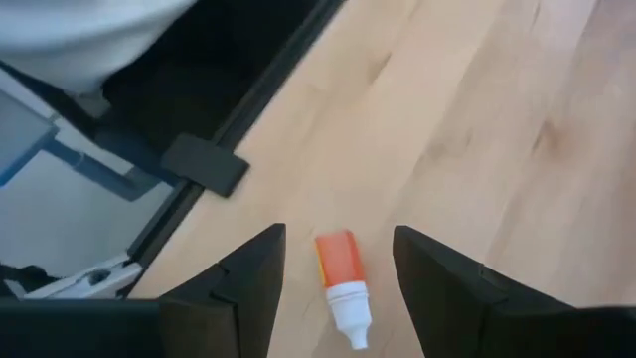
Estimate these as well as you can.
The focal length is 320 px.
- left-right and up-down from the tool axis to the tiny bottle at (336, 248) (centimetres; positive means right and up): -0.1, -2.3
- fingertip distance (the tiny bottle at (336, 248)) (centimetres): 3.6
